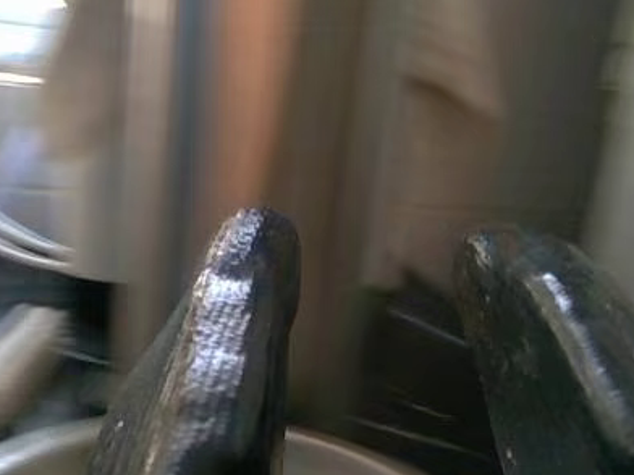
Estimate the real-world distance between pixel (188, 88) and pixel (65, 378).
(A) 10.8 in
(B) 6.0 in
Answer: (B)
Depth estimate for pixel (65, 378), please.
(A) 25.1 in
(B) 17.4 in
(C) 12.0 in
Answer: (C)
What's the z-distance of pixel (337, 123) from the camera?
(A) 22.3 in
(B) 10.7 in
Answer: (B)
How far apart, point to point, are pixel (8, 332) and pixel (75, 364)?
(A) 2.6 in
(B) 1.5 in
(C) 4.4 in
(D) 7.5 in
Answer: (B)
